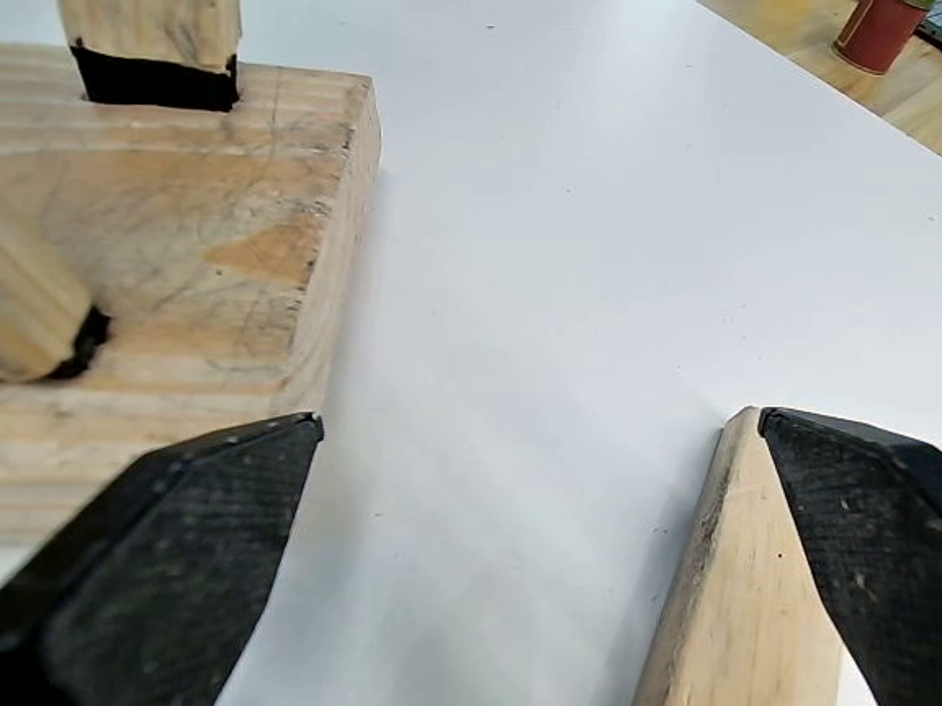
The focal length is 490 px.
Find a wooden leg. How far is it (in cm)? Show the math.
Position in the image: (165, 53)
Edges: (76, 55), (234, 55)
Size in pixels = 234 - 76 = 158 px
Real size ≈ 4.3 cm
Depth = focal length · real size / size in pixels = 490 · 4.3 / 158 = 13.3 cm
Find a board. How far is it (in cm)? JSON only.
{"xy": [208, 227], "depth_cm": 13.2}
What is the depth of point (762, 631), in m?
0.118
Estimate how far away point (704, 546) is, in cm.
13.0
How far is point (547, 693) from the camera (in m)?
0.115
